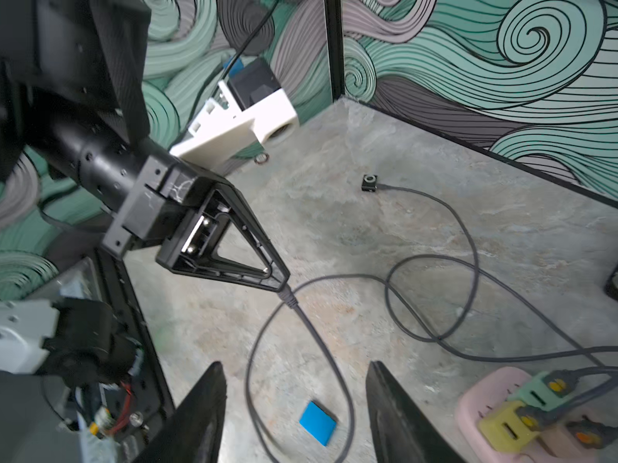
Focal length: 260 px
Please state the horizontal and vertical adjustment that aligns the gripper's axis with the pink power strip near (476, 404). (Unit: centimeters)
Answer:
right 20.9 cm; down 21.0 cm
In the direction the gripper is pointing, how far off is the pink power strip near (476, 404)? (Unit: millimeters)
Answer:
121 mm
